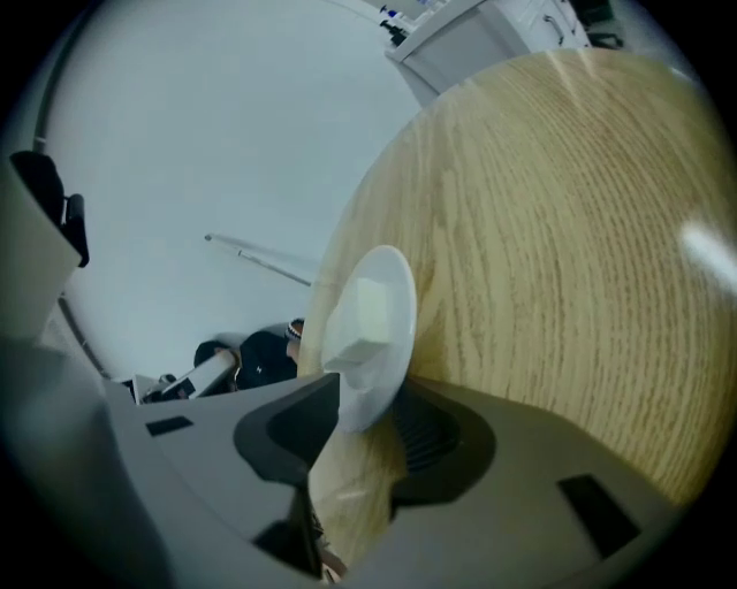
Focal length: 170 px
Point 272,159 lies at roughly 49.9 centimeters from the camera.
Of the two, point 363,188 and point 479,220, the farther is point 363,188.
The depth of point 480,334 is 7.3 centimeters.
The distance from the camera to point 317,358 is 27.9 centimeters.
As far as I can tell, point 311,183 is 59.7 centimeters from the camera.
The distance separating point 479,220 and point 311,183 is roughly 70.0 centimeters.
